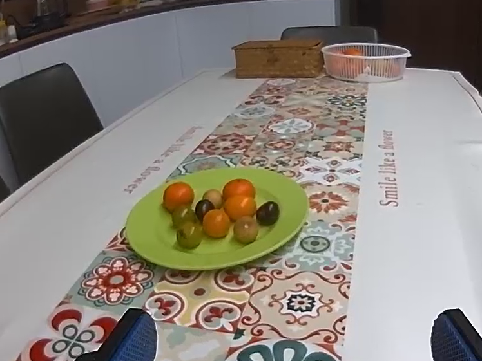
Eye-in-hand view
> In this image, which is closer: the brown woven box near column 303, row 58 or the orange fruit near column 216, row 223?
orange fruit
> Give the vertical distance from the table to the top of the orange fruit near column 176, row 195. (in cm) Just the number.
3.7
